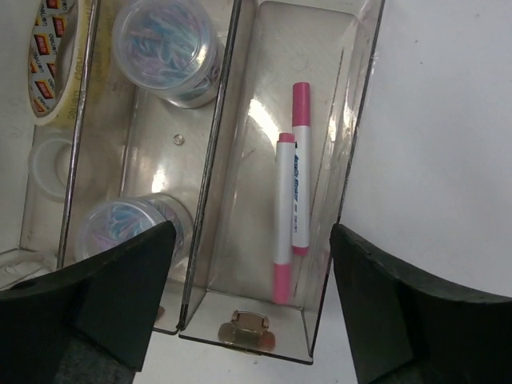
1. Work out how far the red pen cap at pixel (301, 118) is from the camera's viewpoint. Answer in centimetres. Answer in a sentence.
The red pen cap at pixel (301, 118) is at a depth of 21.5 centimeters.
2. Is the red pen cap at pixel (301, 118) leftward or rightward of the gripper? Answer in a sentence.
Horizontally, the red pen cap at pixel (301, 118) is offset from the gripper to the right.
